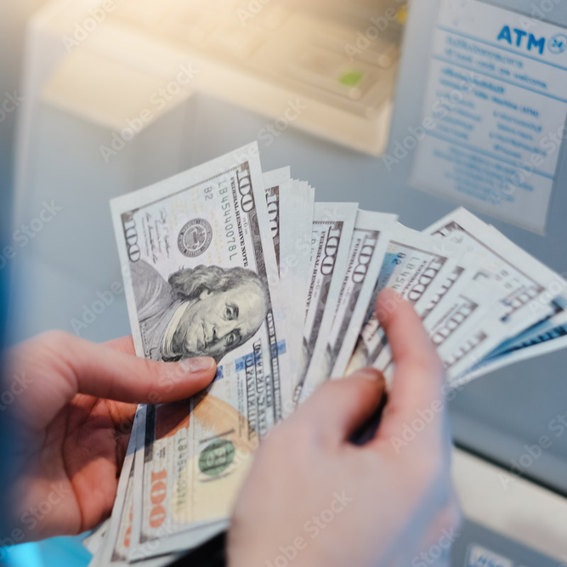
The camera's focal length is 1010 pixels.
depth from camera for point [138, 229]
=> Depth: 43.7 cm.
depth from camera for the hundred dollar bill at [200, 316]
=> Depth: 41.2 cm.
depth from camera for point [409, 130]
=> Depth: 36.5 cm.
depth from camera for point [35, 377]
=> Depth: 40.5 cm.
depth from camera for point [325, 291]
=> Depth: 38.4 cm.
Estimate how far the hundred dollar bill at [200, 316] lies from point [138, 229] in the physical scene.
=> They're about 5.2 cm apart.
